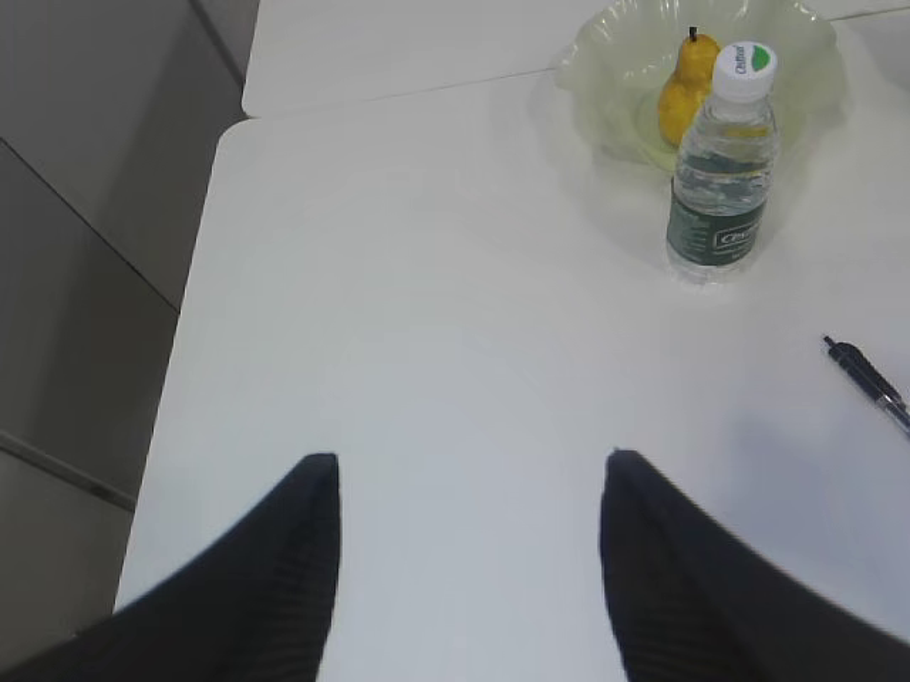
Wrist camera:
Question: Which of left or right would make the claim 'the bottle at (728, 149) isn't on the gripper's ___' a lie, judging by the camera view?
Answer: Right

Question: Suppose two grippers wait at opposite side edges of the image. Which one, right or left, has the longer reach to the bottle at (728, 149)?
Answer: Left

